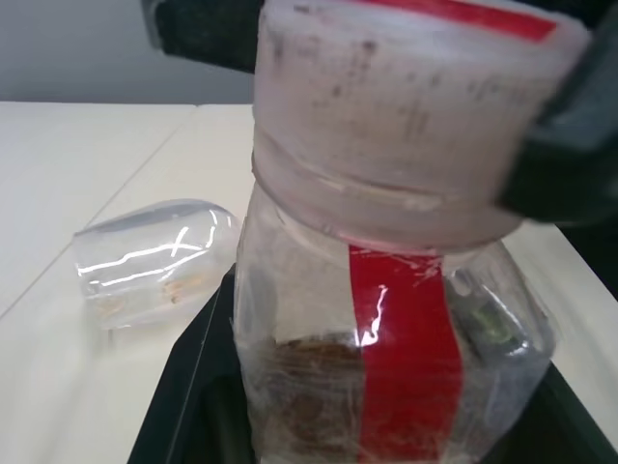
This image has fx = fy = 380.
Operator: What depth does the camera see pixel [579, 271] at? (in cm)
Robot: 28.3 centimeters
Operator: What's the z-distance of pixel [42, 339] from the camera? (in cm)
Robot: 22.3 centimeters
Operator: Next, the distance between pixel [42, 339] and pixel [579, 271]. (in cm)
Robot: 36.8 centimeters
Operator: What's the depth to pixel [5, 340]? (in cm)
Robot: 22.3 centimeters
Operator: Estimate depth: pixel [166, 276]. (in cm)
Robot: 22.2 centimeters
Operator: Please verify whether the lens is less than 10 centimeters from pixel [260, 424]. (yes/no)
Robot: yes
